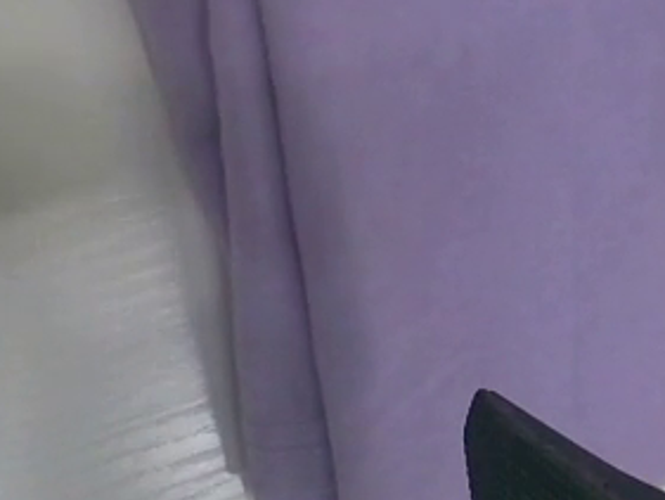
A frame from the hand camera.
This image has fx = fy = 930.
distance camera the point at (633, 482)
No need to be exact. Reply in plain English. Roughly 11 cm from the viewpoint.
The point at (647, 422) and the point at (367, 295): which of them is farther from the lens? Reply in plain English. The point at (647, 422) is further away.
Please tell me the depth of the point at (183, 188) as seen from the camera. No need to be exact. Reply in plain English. The point at (183, 188) sits about 19 cm away.
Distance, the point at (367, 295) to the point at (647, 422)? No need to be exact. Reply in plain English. It's about 10 cm.
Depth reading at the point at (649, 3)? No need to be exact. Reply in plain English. Roughly 21 cm from the viewpoint.
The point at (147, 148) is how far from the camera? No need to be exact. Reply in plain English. Maybe 19 cm.
